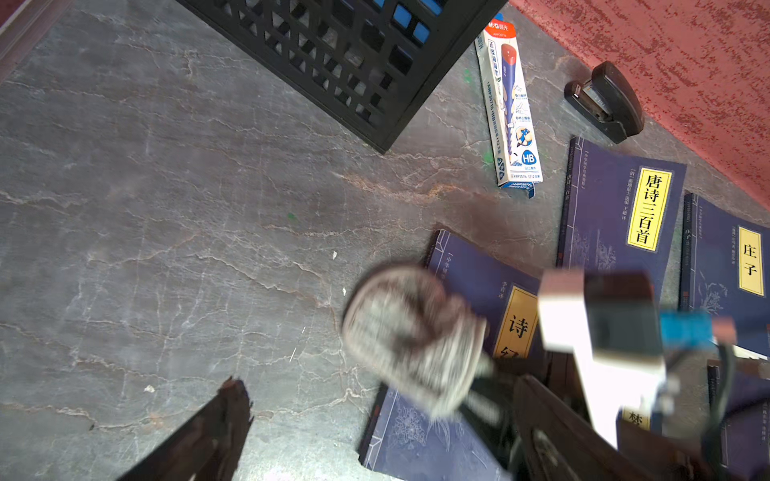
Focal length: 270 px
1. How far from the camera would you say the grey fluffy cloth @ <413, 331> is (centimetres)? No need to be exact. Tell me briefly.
20 cm, roughly.
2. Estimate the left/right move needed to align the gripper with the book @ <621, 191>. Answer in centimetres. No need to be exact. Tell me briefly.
29 cm to the right, roughly.
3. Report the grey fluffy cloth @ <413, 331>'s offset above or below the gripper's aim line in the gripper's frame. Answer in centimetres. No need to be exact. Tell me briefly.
The gripper should go 6 cm down.
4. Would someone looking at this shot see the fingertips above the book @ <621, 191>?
No.
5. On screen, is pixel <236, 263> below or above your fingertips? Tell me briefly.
In the picture, pixel <236, 263> is above the fingertips.
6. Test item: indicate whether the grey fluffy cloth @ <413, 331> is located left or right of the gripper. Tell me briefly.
It's right for the grey fluffy cloth @ <413, 331>.
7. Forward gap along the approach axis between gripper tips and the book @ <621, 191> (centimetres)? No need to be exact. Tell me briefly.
26 cm or so.
